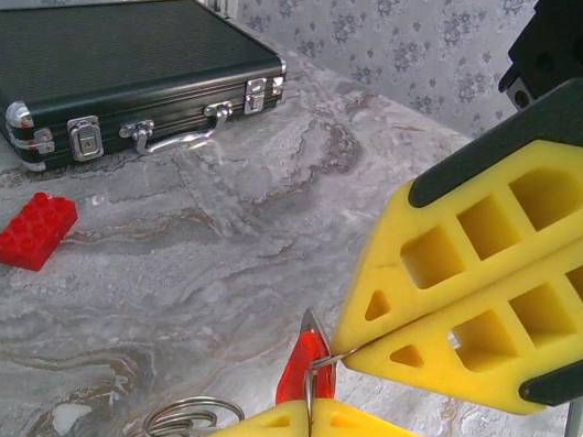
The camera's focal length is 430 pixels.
Prompt: Tell me if the red key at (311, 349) is up or down from the black case at (83, 83) in this photo.
Response: down

Prompt: From the viewpoint of the camera, is the red key to the right or left of the red block at (34, 233)?
Response: right

Prompt: To get the red key over to the black case at (83, 83), would it have to go right or left in the image?
Response: left

Prompt: Seen from the camera, does the red key appear farther or closer than the black case at (83, 83)?
Response: closer

Prompt: With the camera as the reference point, is the red key farther or closer than the red block at (34, 233)?
Response: closer

Prompt: Which way, up or down in the image, would the red key have to slide to end up at the red block at (34, 233)?
Response: up

